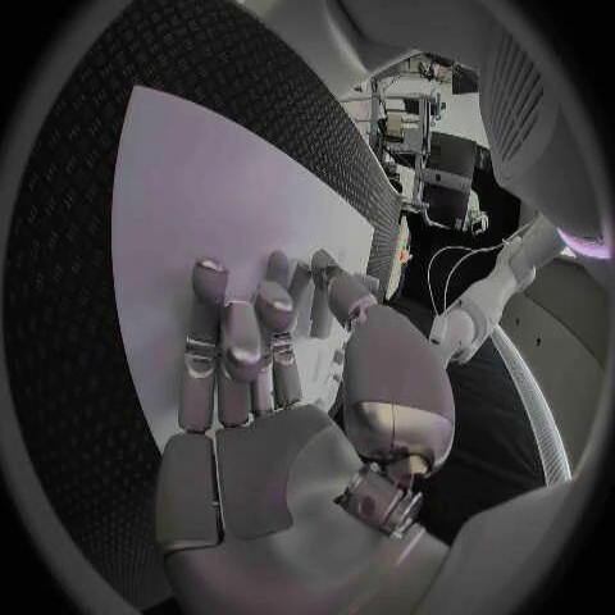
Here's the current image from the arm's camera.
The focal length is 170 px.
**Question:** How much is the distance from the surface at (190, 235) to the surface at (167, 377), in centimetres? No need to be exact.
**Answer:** 7 cm

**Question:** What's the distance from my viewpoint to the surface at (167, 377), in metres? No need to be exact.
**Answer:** 0.08 m

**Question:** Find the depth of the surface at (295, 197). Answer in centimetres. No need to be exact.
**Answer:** 13 cm

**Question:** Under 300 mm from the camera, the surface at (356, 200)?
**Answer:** yes

